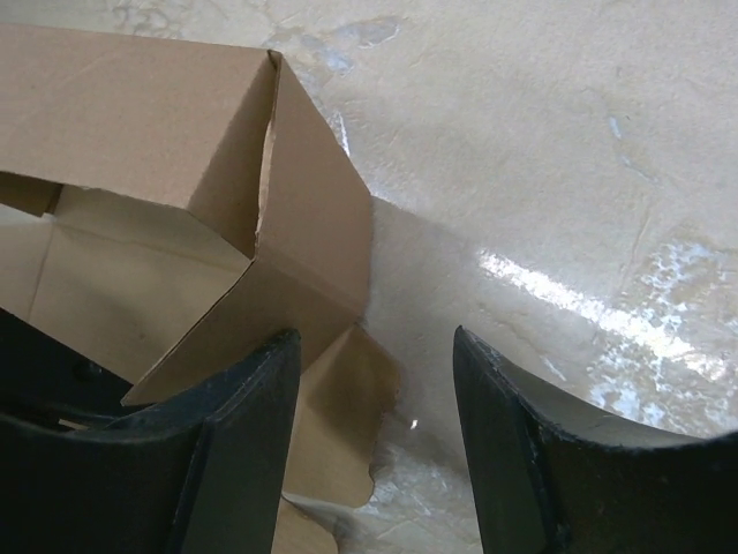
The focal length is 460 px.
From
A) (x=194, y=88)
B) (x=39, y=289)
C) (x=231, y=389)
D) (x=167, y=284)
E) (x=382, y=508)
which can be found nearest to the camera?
(x=231, y=389)

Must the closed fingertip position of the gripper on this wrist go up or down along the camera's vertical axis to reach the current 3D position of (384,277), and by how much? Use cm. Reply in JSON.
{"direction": "up", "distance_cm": 2.1}

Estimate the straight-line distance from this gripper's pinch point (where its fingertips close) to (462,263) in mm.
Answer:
61

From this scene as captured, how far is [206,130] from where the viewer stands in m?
0.108

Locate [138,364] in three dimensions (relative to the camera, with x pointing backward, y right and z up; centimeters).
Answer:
(-21.9, -11.6, -3.9)

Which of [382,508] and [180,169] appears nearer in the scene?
[180,169]

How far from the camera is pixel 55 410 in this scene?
144 mm

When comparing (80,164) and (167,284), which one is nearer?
(80,164)

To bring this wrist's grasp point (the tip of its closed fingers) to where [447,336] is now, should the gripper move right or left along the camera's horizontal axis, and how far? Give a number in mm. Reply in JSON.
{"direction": "right", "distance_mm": 30}

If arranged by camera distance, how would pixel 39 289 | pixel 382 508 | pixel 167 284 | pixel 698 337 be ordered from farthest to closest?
pixel 39 289, pixel 167 284, pixel 382 508, pixel 698 337

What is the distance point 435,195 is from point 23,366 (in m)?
0.159

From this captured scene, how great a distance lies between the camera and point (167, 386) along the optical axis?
0.138 metres

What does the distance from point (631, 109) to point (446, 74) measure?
0.252 ft

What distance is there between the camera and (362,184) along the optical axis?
188 mm

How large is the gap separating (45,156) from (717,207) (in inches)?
8.52

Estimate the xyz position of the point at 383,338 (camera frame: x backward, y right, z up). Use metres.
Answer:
(-0.196, 0.002, -0.024)

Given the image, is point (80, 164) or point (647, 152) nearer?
point (80, 164)

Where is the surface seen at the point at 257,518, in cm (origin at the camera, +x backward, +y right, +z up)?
(-10.0, -2.7, -5.2)

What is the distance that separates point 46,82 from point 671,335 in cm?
21.7

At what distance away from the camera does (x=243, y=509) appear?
89mm

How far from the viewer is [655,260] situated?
17.1 centimetres

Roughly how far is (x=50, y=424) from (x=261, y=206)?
4.29 inches

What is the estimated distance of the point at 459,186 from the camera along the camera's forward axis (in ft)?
0.635

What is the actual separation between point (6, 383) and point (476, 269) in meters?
0.165

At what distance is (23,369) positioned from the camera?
137 millimetres

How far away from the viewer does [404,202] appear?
0.199 metres

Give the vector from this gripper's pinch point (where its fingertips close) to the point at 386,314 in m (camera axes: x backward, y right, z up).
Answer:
(-0.047, 0.005, 0.005)
